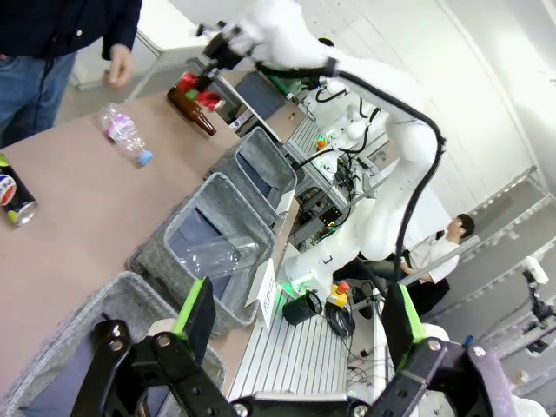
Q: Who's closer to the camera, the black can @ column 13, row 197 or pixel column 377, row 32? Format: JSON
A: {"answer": "black can @ column 13, row 197"}
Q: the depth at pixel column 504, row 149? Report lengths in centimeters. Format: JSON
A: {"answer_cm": 287}
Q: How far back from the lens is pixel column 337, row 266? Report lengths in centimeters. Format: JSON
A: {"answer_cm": 100}
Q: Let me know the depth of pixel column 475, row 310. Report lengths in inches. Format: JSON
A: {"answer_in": 97}
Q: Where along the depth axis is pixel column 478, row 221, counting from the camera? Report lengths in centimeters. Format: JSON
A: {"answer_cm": 318}
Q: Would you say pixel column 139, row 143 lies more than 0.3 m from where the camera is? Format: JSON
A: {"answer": true}
